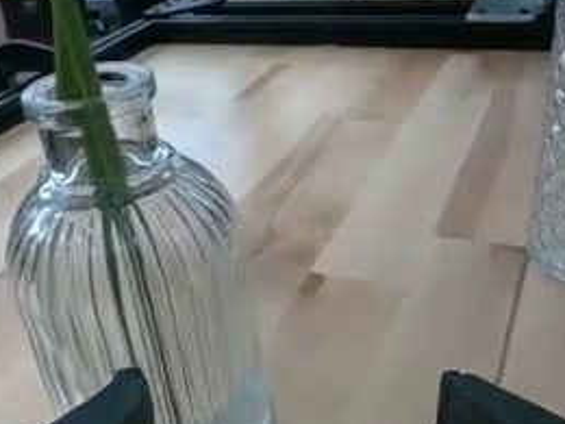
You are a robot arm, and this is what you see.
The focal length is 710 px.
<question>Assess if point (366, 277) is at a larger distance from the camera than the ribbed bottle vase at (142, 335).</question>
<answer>Yes</answer>
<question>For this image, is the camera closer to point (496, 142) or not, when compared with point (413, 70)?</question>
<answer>Yes</answer>
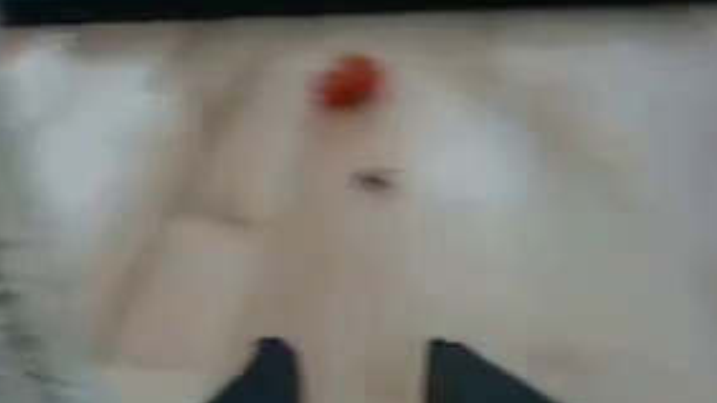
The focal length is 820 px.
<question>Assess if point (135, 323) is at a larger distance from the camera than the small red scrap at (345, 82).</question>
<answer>No</answer>
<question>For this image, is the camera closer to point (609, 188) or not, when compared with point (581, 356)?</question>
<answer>No</answer>
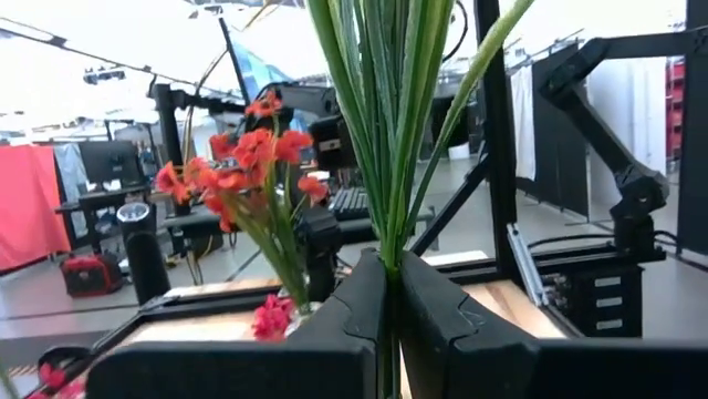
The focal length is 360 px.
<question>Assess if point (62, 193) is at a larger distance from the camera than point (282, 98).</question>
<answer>Yes</answer>
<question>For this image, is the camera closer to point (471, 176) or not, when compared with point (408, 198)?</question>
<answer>No</answer>
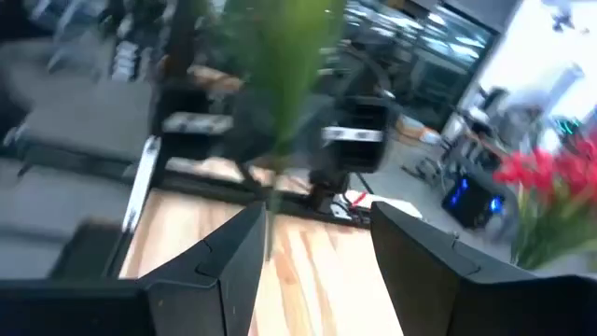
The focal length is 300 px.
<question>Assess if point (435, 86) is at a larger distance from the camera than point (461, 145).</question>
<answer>Yes</answer>
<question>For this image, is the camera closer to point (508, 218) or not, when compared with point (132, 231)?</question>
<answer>No</answer>
